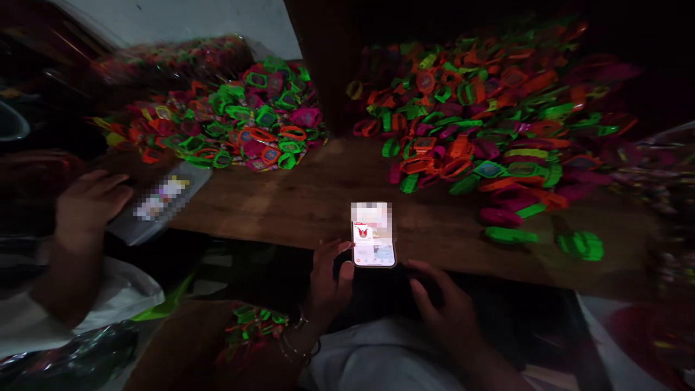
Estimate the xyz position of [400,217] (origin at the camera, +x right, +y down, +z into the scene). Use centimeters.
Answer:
(11.1, 5.4, 32.6)

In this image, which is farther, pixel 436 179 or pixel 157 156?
pixel 157 156

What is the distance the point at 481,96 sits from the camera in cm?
36.4

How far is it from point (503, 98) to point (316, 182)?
0.464 m

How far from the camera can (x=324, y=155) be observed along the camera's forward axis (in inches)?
16.82

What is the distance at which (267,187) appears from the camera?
0.405m

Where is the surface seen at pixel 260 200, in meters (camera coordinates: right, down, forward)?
(-0.186, 0.013, 0.389)

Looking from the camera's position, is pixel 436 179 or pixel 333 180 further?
pixel 333 180

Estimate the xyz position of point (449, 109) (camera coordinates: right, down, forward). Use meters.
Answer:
(0.260, -0.279, 0.411)

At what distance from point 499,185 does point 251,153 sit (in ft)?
1.647

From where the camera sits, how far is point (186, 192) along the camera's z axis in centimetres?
43.1

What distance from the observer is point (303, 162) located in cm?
42.4

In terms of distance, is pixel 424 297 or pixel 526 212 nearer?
pixel 424 297

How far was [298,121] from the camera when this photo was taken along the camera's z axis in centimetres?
37.3

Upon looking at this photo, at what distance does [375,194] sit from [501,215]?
8.43 inches

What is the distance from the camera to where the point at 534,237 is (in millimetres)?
259

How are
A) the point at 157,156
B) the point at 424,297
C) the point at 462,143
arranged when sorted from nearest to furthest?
the point at 424,297 → the point at 462,143 → the point at 157,156

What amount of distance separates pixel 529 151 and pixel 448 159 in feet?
0.397

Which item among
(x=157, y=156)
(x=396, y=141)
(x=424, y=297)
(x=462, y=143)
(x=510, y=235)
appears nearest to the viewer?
(x=424, y=297)

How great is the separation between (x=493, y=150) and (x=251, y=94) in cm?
54.0

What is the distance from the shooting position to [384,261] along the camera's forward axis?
0.933ft

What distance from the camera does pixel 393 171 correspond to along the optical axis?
350 mm

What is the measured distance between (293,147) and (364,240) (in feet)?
0.971
